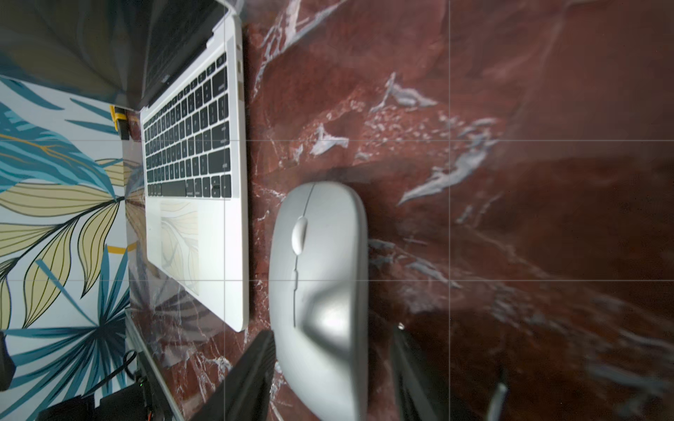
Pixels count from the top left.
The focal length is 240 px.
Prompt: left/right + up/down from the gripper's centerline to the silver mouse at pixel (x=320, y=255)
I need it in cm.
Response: 0.5 to the left, 2.6 up

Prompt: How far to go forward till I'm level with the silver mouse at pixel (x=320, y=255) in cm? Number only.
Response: 1.8

